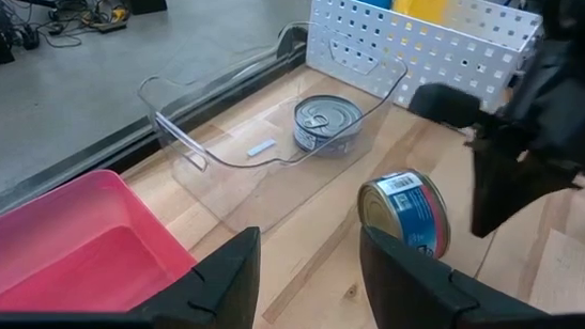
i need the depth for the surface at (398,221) About 10.7 inches.
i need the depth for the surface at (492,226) About 11.2 inches.
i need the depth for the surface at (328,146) About 15.6 inches.
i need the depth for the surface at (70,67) About 85.2 inches.
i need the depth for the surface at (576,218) About 15.0 inches.
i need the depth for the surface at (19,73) About 81.4 inches.
